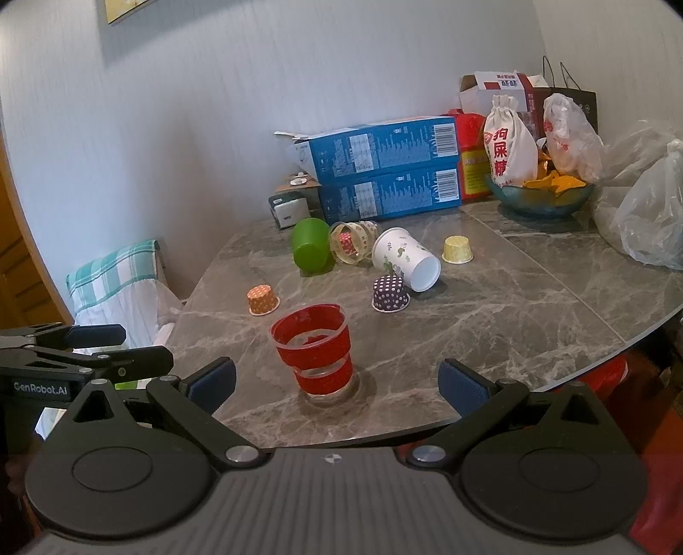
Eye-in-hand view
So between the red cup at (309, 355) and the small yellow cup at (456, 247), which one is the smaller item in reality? the small yellow cup
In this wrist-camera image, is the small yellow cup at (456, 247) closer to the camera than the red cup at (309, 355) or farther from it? farther
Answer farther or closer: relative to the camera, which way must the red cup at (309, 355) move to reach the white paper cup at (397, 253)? farther
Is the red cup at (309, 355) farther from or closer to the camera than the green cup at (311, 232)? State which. closer
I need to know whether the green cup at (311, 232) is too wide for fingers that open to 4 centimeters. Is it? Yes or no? yes
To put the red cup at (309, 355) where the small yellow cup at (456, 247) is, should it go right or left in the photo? right
